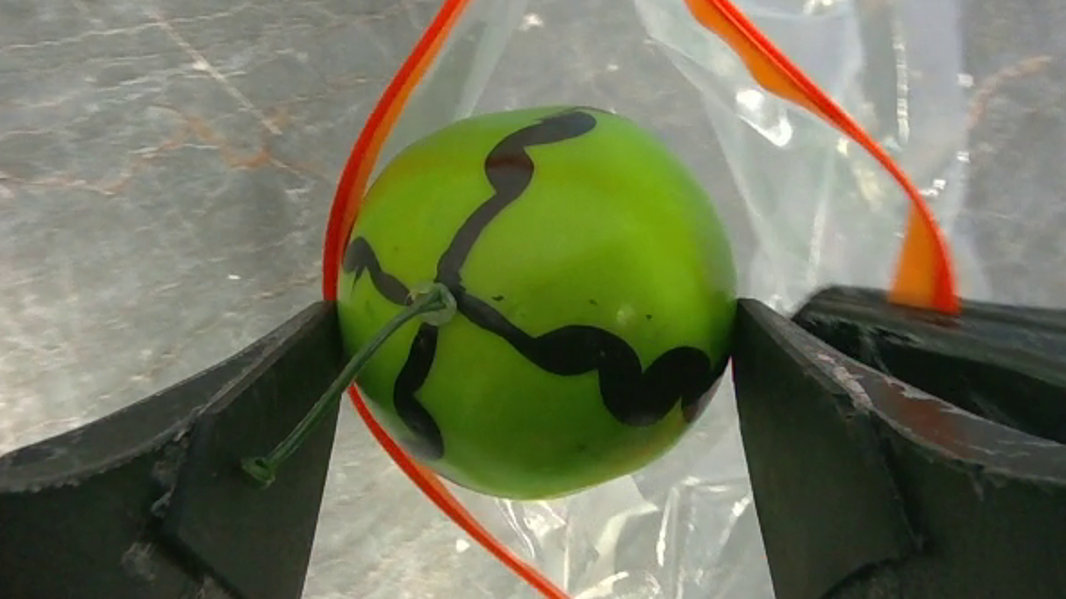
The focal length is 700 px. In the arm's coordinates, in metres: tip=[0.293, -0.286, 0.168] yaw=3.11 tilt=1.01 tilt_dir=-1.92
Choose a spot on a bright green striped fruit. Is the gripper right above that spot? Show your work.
Bright green striped fruit: at (534, 297)
Going straight down, the gripper lands at: (537, 317)
Offset right in the image ≈ -0.016 m
Offset up in the image ≈ 0.005 m
Image right, in the arm's axes = (cos(yaw), sin(yaw)) = (cos(3.11), sin(3.11)) = (-1.000, 0.032)
Image up, in the arm's axes = (-sin(yaw), cos(yaw)) = (-0.032, -1.000)
Move = offset right × image right + offset up × image up = -0.016 × (-1.000, 0.032) + 0.005 × (-0.032, -1.000) = (0.016, -0.006) m
New position = tip + move = (0.293, -0.286) + (0.016, -0.006) = (0.309, -0.292) m
Length of the move = √(0.016² + (-0.006)²) = 0.017 m
Lined up (within 0.02 m)? 0.017 < 0.02, so yes
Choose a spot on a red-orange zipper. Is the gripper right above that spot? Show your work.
Red-orange zipper: at (399, 85)
Going straight down, the gripper lands at: (537, 317)
Offset right in the image ≈ 0.009 m (measured parallel to the ground, though from here the point appears left of the landing spot)
Offset up in the image ≈ 0.085 m
Image right, in the arm's axes = (cos(yaw), sin(yaw)) = (cos(3.11), sin(3.11)) = (-1.000, 0.032)
Image up, in the arm's axes = (-sin(yaw), cos(yaw)) = (-0.032, -1.000)
Move = offset right × image right + offset up × image up = 0.009 × (-1.000, 0.032) + 0.085 × (-0.032, -1.000) = (-0.012, -0.085) m
New position = tip + move = (0.293, -0.286) + (-0.012, -0.085) = (0.281, -0.371) m
Length of the move = √((-0.012)² + (-0.085)²) = 0.086 m
Lined up (within 0.02 m)? 0.086 ≥ 0.02, so no
